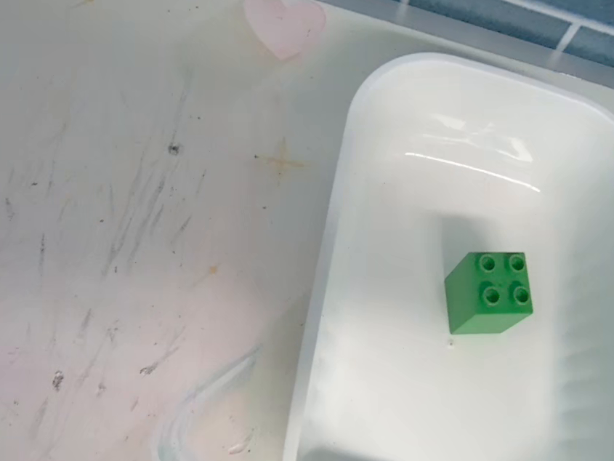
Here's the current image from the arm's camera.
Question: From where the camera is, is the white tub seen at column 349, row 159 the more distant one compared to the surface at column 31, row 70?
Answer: No.

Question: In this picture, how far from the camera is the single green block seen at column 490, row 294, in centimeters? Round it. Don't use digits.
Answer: Twenty-four centimetres.

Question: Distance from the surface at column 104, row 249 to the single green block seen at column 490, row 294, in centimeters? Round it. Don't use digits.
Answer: Twenty-one centimetres.

